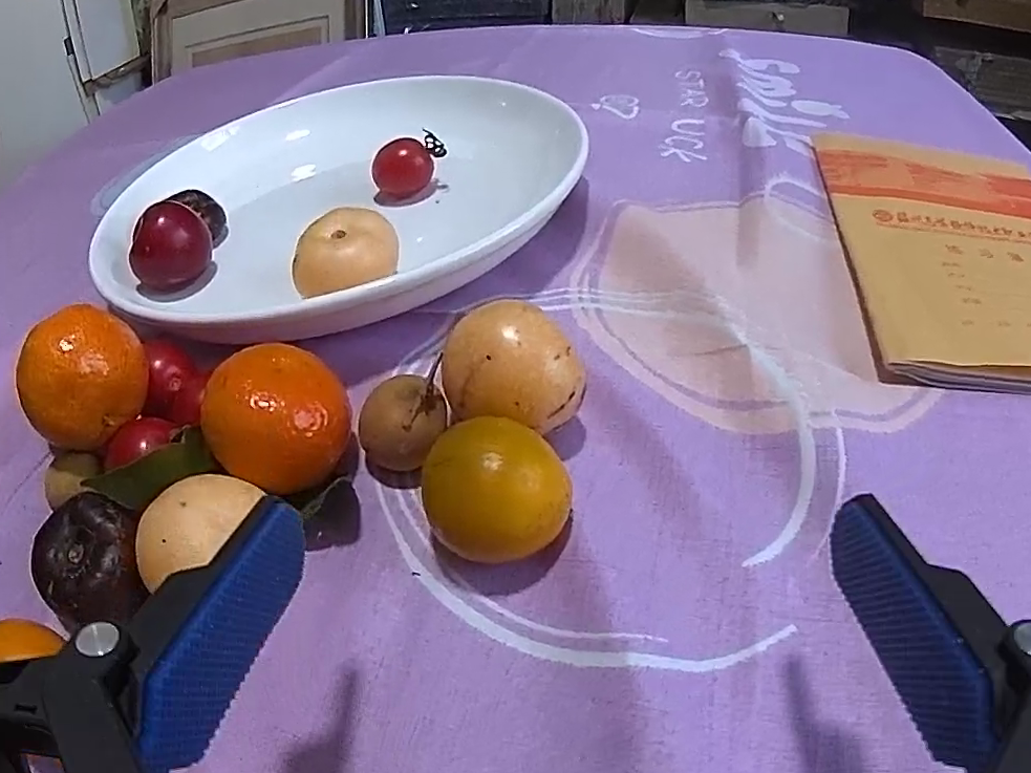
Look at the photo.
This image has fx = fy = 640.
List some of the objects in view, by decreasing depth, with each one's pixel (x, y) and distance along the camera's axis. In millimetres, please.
- white oval plate: [516, 151]; 339 mm
- yellow-brown round fruit: [346, 248]; 228 mm
- yellow-brown round fruit: [400, 422]; 179 mm
- yellow-brown round fruit: [508, 359]; 176 mm
- orange citrus fruit: [276, 419]; 163 mm
- yellow-brown round fruit: [65, 476]; 159 mm
- green leaf: [133, 486]; 152 mm
- yellow-brown round fruit: [493, 490]; 152 mm
- orange citrus fruit: [82, 371]; 150 mm
- yellow-brown round fruit: [189, 522]; 137 mm

